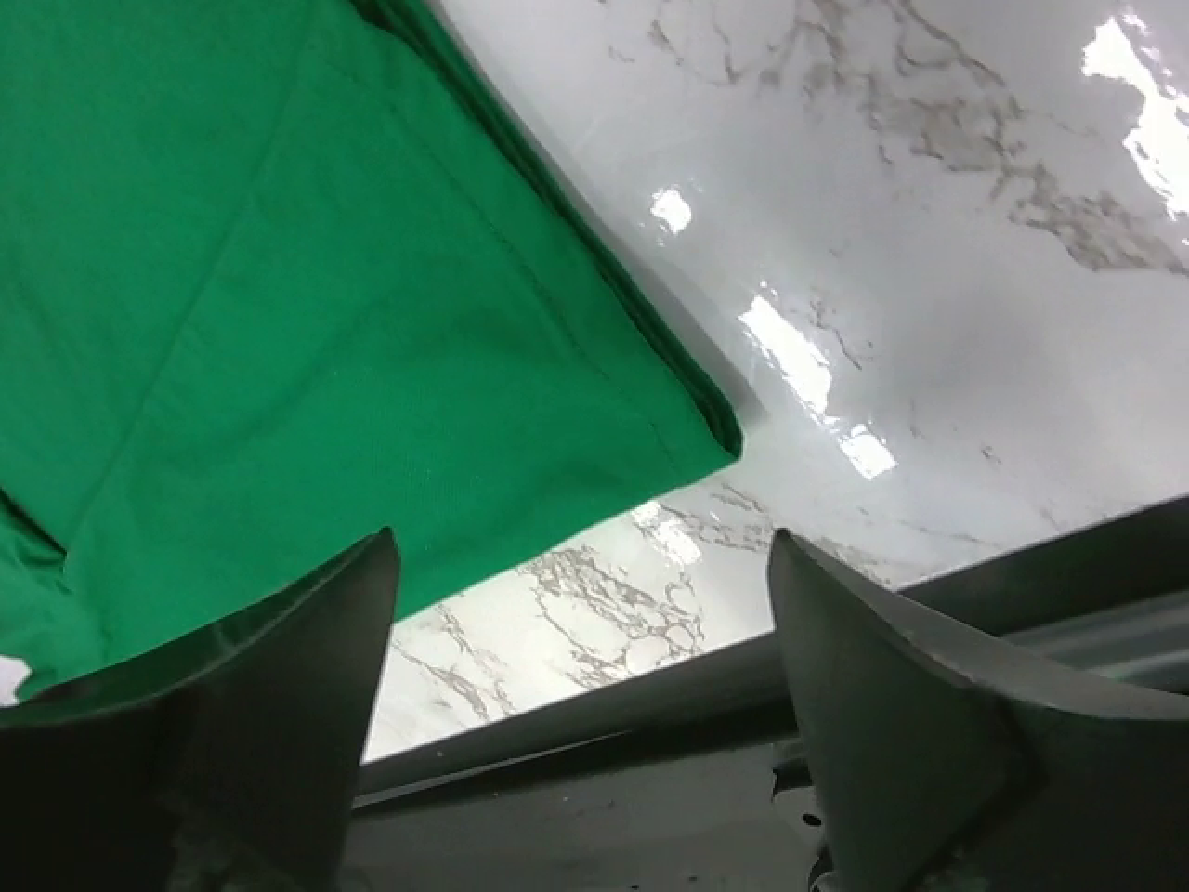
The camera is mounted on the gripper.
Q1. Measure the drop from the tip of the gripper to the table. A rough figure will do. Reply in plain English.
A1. The tool tip's height over the table is 51 mm.

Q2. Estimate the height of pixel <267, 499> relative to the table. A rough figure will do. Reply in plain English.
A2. Measured up from the table, pixel <267, 499> is at 0 mm.

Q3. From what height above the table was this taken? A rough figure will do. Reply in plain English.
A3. The lens's height over the table is 151 mm.

